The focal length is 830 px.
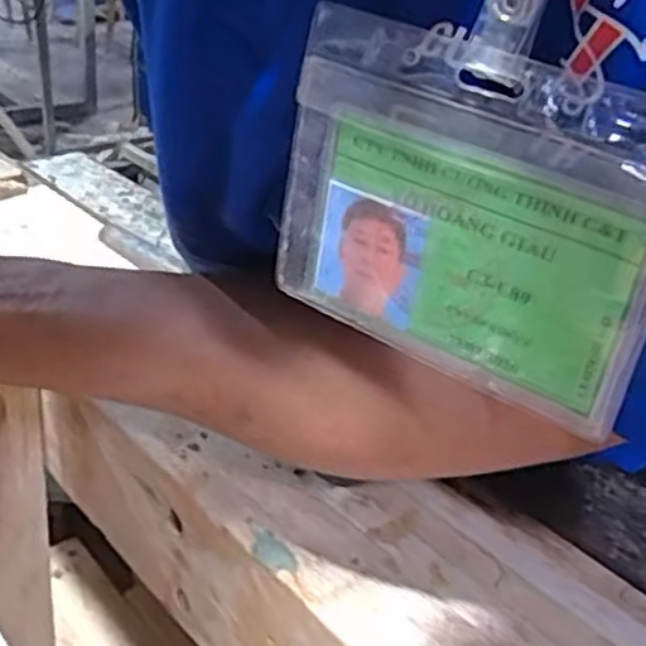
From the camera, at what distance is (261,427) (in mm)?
320

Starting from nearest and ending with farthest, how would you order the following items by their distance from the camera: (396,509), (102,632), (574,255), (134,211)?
(574,255) < (396,509) < (134,211) < (102,632)

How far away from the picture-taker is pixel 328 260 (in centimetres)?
23.1

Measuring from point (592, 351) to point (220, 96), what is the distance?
0.135 meters

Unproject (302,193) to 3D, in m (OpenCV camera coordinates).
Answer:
(-0.006, -0.036, 0.228)

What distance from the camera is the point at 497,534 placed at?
0.384m

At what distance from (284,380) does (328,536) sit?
9.8cm

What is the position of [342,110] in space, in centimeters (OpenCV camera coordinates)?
(0.5, -5.5, 20.9)

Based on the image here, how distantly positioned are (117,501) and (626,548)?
259mm

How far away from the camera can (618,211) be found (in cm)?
18.0

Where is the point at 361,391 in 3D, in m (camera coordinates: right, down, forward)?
(0.014, 0.024, 0.301)

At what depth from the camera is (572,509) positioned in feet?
1.341

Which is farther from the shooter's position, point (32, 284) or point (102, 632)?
point (102, 632)

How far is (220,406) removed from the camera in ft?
1.059

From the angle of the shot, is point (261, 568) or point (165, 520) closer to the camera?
point (261, 568)

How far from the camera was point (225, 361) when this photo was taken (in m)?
0.315

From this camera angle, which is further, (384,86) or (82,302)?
(82,302)

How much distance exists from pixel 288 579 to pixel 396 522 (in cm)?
6.3

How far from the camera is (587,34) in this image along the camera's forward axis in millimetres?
182

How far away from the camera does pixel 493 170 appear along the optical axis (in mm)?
193

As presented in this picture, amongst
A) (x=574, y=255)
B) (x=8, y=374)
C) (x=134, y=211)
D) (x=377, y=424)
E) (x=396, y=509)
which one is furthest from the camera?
(x=134, y=211)

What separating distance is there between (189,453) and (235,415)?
0.309ft

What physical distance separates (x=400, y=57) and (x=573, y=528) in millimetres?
277
